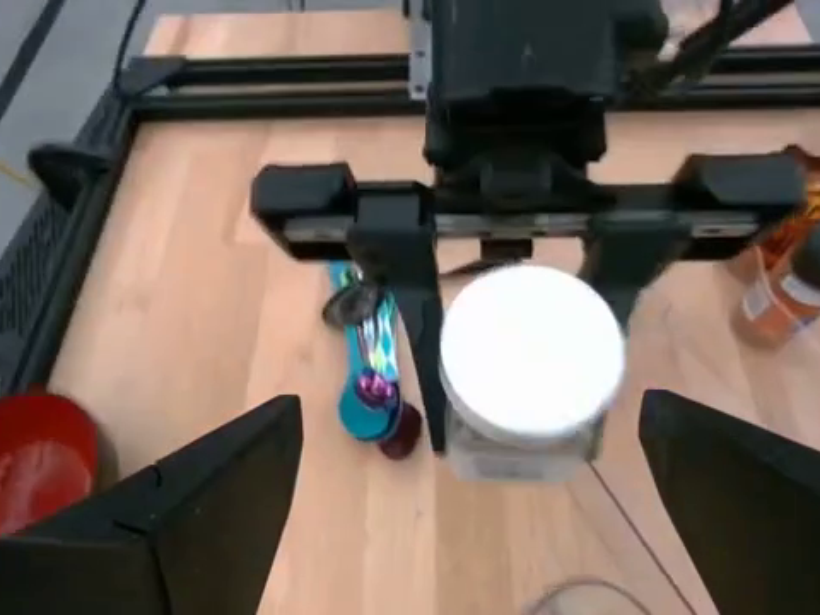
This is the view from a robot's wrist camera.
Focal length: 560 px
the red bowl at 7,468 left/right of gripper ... left
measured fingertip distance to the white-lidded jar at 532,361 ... 3.4 cm
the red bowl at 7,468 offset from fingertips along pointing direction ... 20.0 cm
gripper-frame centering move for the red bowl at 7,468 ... left: 27.4 cm / down: 15.9 cm
